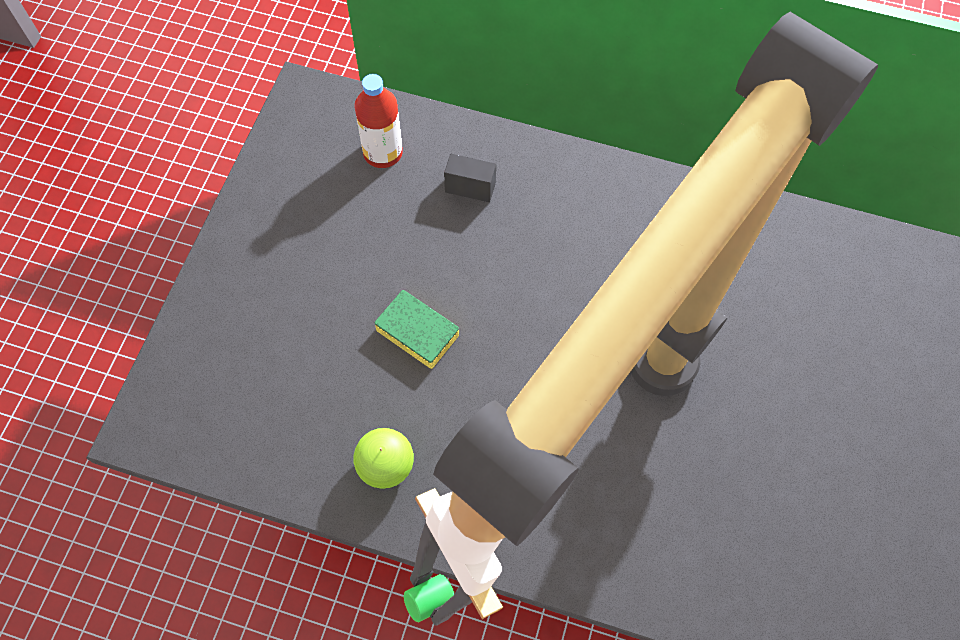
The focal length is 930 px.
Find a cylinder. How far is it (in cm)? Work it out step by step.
Location: (427, 597)
Opposite edges: (407, 609), (451, 587)
Span in pixels = √((451 - 407)² + (609 - 587)²) = 49 px
True span ≈ 4.9 cm
Distance = focal length × true span / span in pixels = 930 × 4.9 / 49 = 93.0 cm
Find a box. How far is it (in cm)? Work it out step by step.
Location: (470, 177)
Opposite edges: (444, 172), (495, 183)
Span in pixels = √((495 - 444)² + (183 - 172)²) = 52 px
True span ≈ 8.2 cm
Distance = focal length × true span / span in pixels = 930 × 8.2 / 52 = 146.7 cm
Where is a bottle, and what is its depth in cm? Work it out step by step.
Location: (378, 123)
Opposite edges: (357, 123), (398, 118)
Span in pixels = √((398 - 357)² + (123 - 118)²) = 41 px
True span ≈ 6.3 cm
Distance = focal length × true span / span in pixels = 930 × 6.3 / 41 = 142.9 cm
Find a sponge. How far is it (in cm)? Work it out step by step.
Location: (417, 329)
Opposite edges: (387, 307), (447, 349)
Span in pixels = √((447 - 387)² + (349 - 307)²) = 73 px
True span ≈ 11.3 cm
Distance = focal length × true span / span in pixels = 930 × 11.3 / 73 = 144.0 cm
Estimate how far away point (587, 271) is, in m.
1.460
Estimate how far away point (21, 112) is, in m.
2.318
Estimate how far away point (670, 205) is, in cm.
74.4
